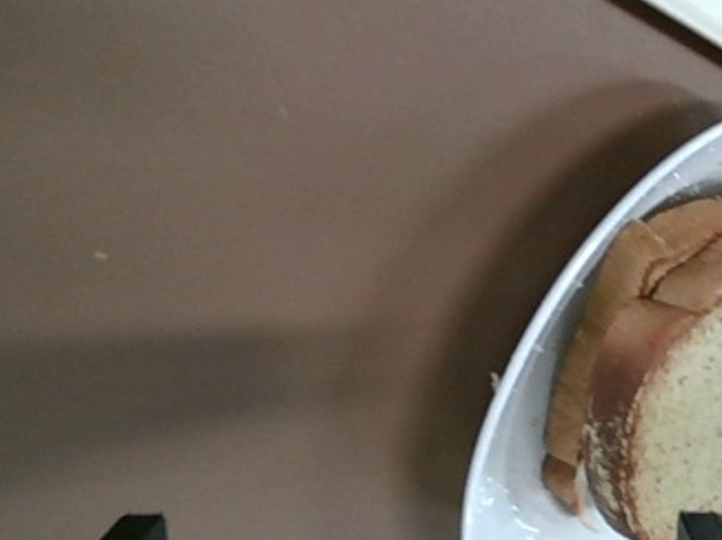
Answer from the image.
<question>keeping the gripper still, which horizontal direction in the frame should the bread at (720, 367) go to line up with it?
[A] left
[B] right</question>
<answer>[A]</answer>
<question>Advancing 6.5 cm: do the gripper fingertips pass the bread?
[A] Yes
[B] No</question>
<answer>[B]</answer>
